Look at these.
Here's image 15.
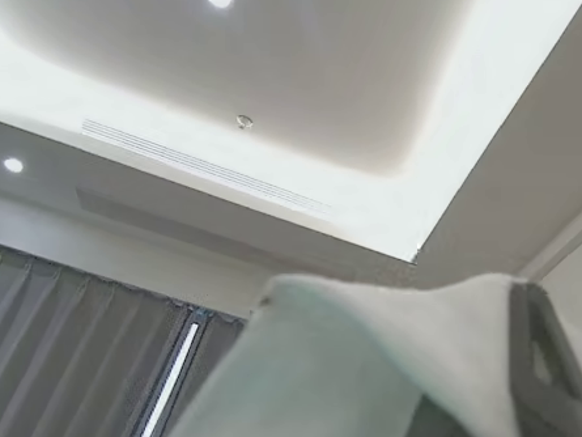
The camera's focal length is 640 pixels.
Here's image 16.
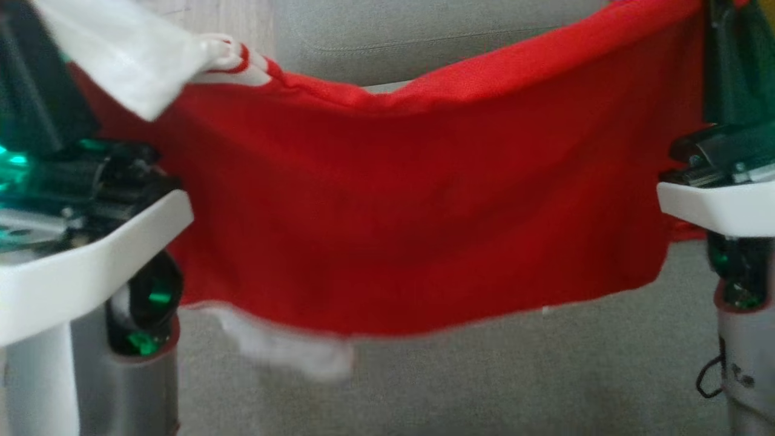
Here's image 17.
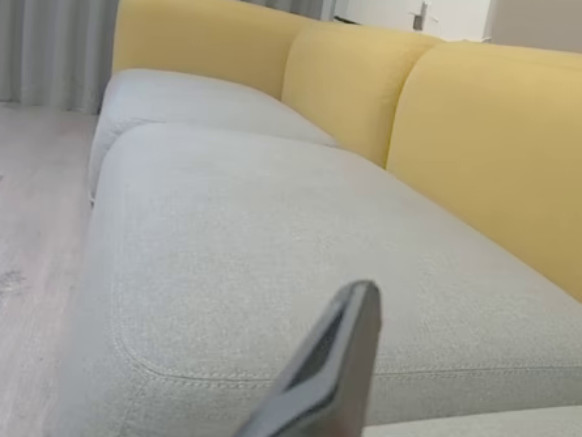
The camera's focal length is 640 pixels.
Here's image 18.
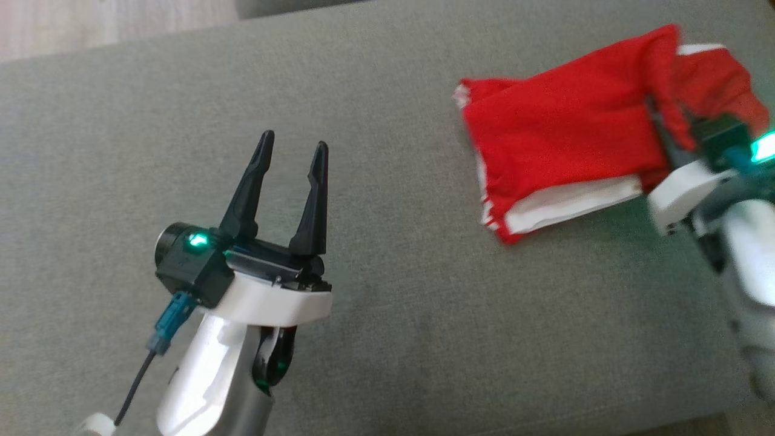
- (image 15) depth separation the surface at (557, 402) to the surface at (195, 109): 3.02 m
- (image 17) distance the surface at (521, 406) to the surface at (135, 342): 0.34 m
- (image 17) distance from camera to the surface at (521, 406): 0.57 m
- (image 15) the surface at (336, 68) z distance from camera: 2.54 m
